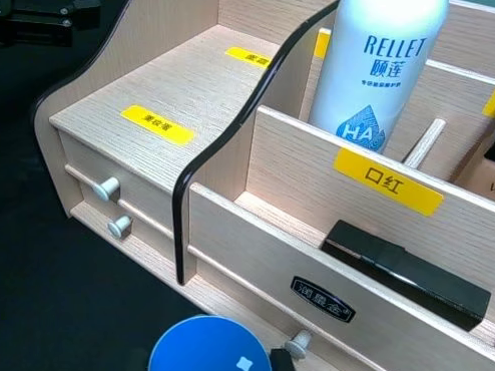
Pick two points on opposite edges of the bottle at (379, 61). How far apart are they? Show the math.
Real size ≈ 4.2 cm
Opposite edges: (330, 40), (417, 78)
Apparent size = √((417 − 330)² + (78 − 40)²) = 95 px
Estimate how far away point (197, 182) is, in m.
0.193
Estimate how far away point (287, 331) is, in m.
0.225
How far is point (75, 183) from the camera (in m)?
0.283
